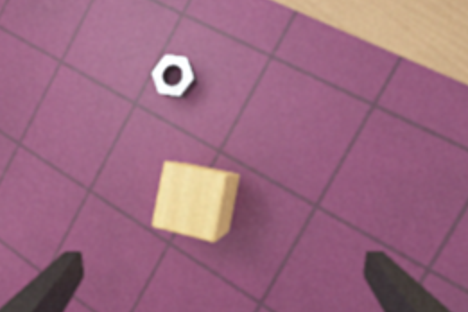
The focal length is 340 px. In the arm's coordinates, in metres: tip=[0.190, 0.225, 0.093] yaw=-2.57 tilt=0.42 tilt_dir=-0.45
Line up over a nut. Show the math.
Nut: at (169, 70)
Going straight down, the gripper lands at: (255, 227)
Offset right in the picture ≈ -0.046 m
Offset up in the picture ≈ 0.083 m
Picture right, in the arm's axes = (cos(yaw), sin(yaw)) = (cos(-2.57), sin(-2.57)) = (-0.841, -0.541)
Picture up, in the arm's axes = (-sin(yaw), cos(yaw)) = (0.541, -0.841)
Move = offset right × picture right + offset up × picture up = -0.046 × (-0.841, -0.541) + 0.083 × (0.541, -0.841) = (0.084, -0.045) m
Goal = tip + move = (0.190, 0.225) + (0.084, -0.045) = (0.274, 0.180) m
Length of the move = √(0.084² + (-0.045)²) = 0.095 m
Lined up before moving (within 0.02 m)? 0.095 ≥ 0.02, so no
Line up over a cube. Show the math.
Cube: at (196, 199)
Going straight down, the gripper lands at: (255, 227)
Offset right in the picture ≈ -0.022 m
Offset up in the picture ≈ 0.015 m
Picture right, in the arm's axes = (cos(yaw), sin(yaw)) = (cos(-2.57), sin(-2.57)) = (-0.841, -0.541)
Picture up, in the arm's axes = (-sin(yaw), cos(yaw)) = (0.541, -0.841)
Move = offset right × picture right + offset up × picture up = -0.022 × (-0.841, -0.541) + 0.015 × (0.541, -0.841) = (0.027, -0.001) m
Goal = tip + move = (0.190, 0.225) + (0.027, -0.001) = (0.217, 0.224) m
Length of the move = √(0.027² + (-0.001)²) = 0.027 m
Lined up before moving (within 0.02 m)? 0.027 ≥ 0.02, so no
